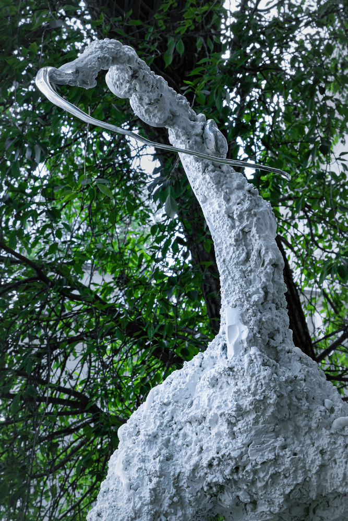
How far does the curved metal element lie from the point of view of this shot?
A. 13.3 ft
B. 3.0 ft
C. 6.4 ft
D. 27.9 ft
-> C
